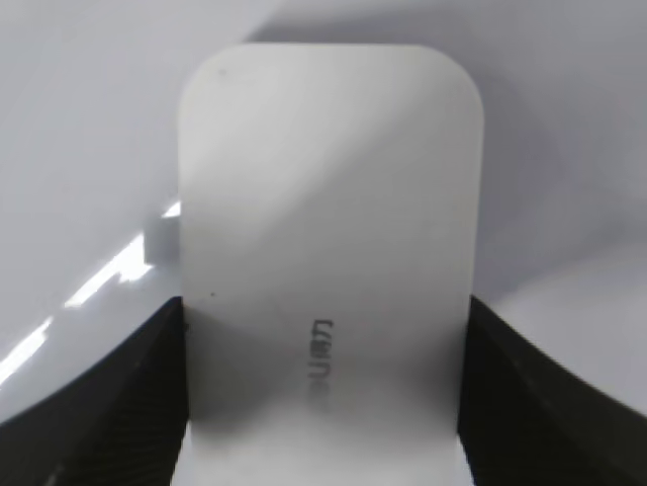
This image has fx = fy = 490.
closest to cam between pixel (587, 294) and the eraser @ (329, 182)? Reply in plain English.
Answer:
Looking at pixel (587, 294) and the eraser @ (329, 182), what sits nearer the lens is the eraser @ (329, 182).
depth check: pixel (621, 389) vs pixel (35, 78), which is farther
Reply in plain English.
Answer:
Of pixel (621, 389) and pixel (35, 78), the one with the larger depth is pixel (621, 389).
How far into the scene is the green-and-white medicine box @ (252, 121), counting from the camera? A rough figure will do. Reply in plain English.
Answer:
I can't see the green-and-white medicine box here.
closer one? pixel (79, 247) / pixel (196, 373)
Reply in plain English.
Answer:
Measured from the camera, the closer of pixel (79, 247) and pixel (196, 373) is pixel (196, 373).
